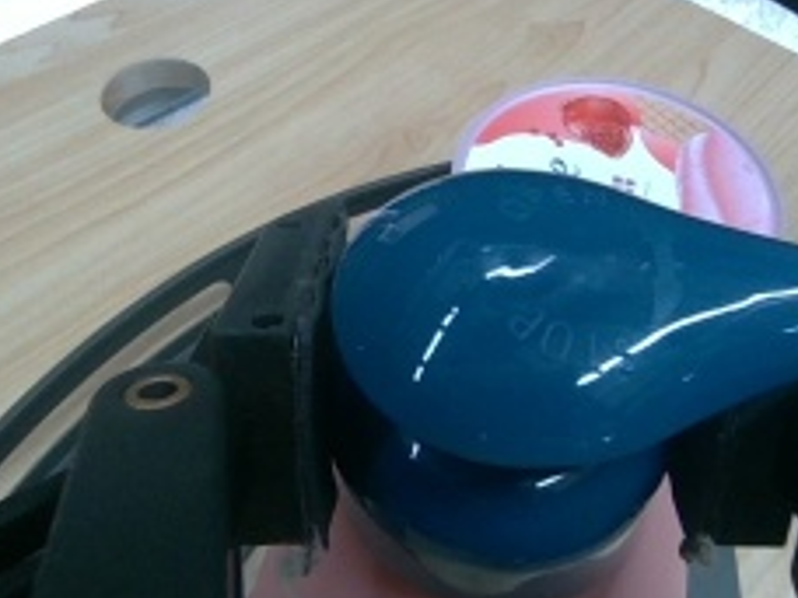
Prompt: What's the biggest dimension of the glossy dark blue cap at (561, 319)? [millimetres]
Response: About 47 millimetres

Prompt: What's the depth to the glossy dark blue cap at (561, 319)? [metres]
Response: About 0.075 metres

